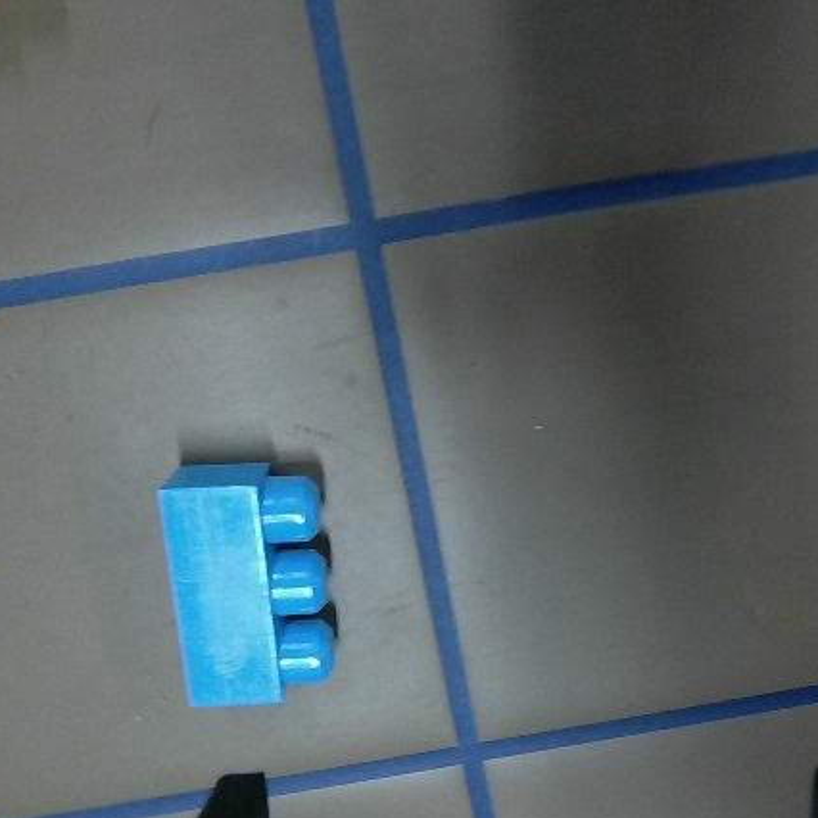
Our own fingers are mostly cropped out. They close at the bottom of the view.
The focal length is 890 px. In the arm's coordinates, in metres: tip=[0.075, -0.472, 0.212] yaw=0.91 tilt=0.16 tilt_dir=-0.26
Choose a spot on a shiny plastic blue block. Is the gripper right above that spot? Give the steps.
Shiny plastic blue block: pixel (246, 594)
Going straight down, the gripper lands at: (475, 468)
Error right in the picture ≈ -0.092 m
Error up in the picture ≈ -0.040 m
Picture right, in the arm's axes = (cos(yaw), sin(yaw)) = (cos(0.91), sin(0.91)) = (0.614, 0.790)
Picture up, in the arm's axes = (-sin(yaw), cos(yaw)) = (-0.790, 0.614)
Move = error right * picture right + error up * picture up = -0.092 * (0.614, 0.790) + (-0.040) * (-0.790, 0.614) = (-0.025, -0.097) m
Target = tip + move = (0.075, -0.472) + (-0.025, -0.097) = (0.050, -0.569) m
Length of the move = sqrt((-0.025)^2 + (-0.097)^2) = 0.100 m
Lined up (within 0.02 m)? 0.100 >= 0.02, so no
